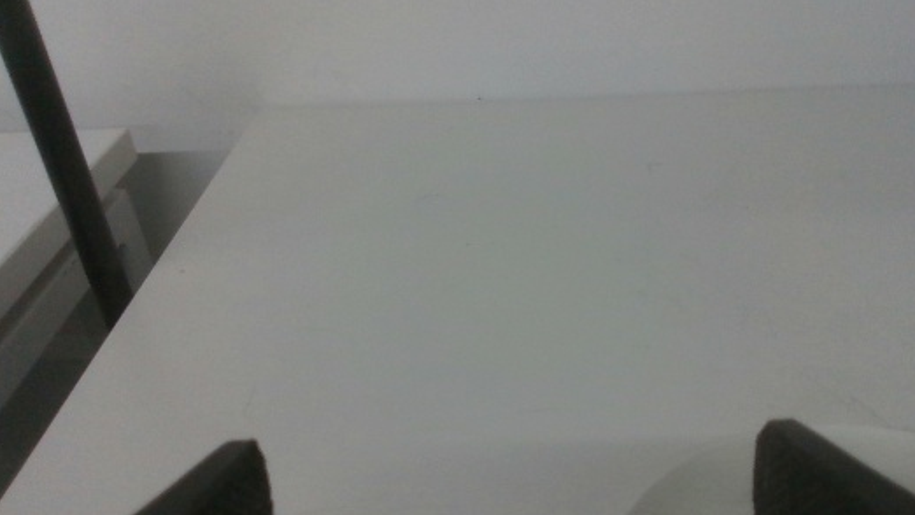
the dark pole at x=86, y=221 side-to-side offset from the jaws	left: 21.6 cm
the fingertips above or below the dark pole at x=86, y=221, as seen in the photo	below
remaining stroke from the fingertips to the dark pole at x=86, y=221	30.3 cm
